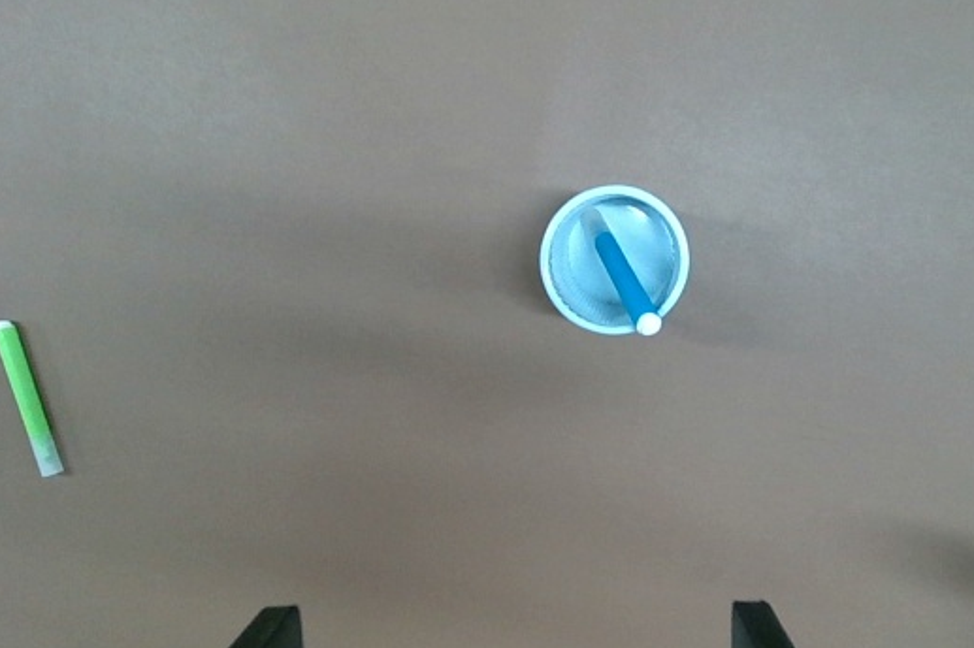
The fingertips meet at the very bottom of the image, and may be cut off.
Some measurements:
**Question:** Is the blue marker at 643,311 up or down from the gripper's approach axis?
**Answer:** Go up.

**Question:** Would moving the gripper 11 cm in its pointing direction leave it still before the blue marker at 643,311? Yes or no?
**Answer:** Yes

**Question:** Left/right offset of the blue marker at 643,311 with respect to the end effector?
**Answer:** Something like 5.8 cm to the right.

